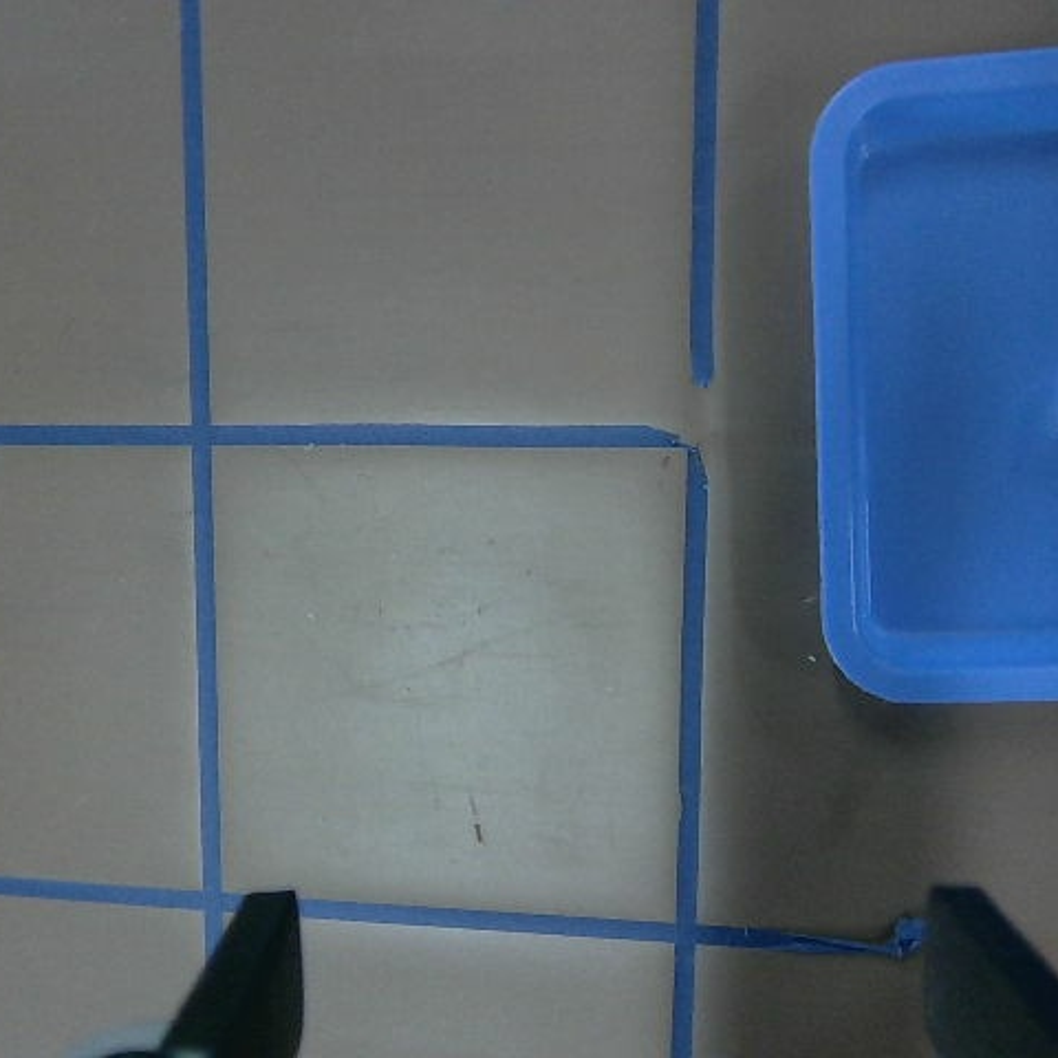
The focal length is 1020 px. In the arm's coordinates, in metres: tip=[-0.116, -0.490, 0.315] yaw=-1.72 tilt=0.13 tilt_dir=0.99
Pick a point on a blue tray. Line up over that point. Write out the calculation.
Blue tray: at (1026, 210)
Spot straight below the gripper: (654, 613)
Offset right in the image ≈ 0.163 m
Offset up in the image ≈ 0.175 m
Image right, in the arm's axes = (cos(yaw), sin(yaw)) = (cos(-1.72), sin(-1.72)) = (-0.149, -0.989)
Image up, in the arm's axes = (-sin(yaw), cos(yaw)) = (0.989, -0.149)
Move = offset right × image right + offset up × image up = 0.163 × (-0.149, -0.989) + 0.175 × (0.989, -0.149) = (0.149, -0.187) m
Target = tip + move = (-0.116, -0.490) + (0.149, -0.187) = (0.033, -0.677) m
Length of the move = √(0.149² + (-0.187)²) = 0.239 m
Lined up to begin with (within 0.02 m)? 0.239 ≥ 0.02, so no
